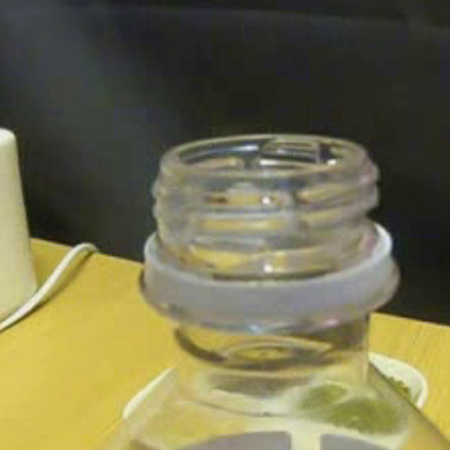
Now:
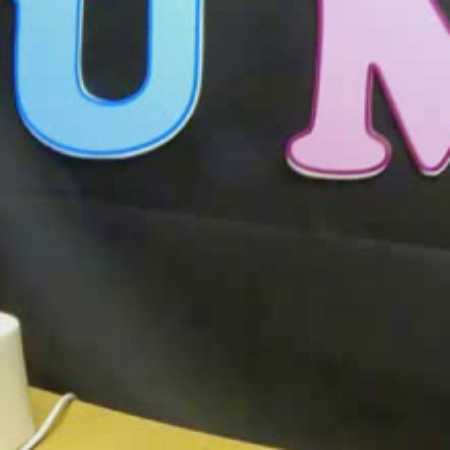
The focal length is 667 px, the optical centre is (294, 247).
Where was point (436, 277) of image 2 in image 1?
out of view
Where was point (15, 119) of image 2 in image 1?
out of view
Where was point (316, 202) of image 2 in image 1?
out of view
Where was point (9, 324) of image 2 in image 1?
out of view
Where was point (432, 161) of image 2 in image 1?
out of view
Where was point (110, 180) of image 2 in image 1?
out of view
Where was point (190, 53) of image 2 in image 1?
out of view
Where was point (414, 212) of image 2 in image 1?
out of view
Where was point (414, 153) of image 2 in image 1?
out of view
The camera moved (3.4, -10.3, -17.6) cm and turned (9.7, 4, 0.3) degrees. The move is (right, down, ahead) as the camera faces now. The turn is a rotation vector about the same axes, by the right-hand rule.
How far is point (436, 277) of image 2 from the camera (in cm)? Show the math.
Same point in image 1: out of view, so can't triangulate
Depth by eye ≈ 72.6 cm
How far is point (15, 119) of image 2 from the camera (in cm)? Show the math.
Same point in image 1: out of view, so can't triangulate
Depth by eye ≈ 84.2 cm
